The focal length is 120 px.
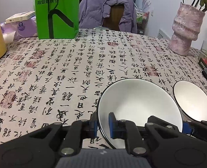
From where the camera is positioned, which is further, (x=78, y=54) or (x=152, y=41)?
(x=152, y=41)

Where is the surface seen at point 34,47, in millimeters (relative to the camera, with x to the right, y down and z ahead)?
(-277, -148, 426)

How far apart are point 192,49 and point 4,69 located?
0.94 m

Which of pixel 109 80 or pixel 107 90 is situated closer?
pixel 107 90

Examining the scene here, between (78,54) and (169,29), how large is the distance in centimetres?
124.1

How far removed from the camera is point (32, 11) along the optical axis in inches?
18.12

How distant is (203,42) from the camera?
450 millimetres

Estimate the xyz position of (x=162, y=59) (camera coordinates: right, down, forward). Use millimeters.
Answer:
(234, -99, 443)

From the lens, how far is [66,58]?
1.263ft

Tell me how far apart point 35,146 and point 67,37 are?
508mm

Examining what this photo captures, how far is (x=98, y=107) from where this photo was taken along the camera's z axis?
0.14 meters

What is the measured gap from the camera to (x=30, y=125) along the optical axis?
0.21 m

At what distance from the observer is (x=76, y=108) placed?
0.25 meters

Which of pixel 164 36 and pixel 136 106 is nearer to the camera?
pixel 136 106

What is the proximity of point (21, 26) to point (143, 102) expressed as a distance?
24.26 inches

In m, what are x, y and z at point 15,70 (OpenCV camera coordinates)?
(-0.284, -0.044, 0.324)

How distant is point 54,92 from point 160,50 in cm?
46.2

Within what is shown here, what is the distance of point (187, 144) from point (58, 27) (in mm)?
545

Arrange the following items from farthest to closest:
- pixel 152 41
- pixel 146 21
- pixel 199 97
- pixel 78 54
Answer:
pixel 146 21
pixel 152 41
pixel 78 54
pixel 199 97

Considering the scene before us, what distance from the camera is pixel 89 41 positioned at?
49.2 cm

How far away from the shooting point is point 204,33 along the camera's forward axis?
0.62 m

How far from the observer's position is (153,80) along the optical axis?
344mm

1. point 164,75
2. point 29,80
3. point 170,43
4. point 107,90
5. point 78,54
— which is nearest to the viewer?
point 107,90
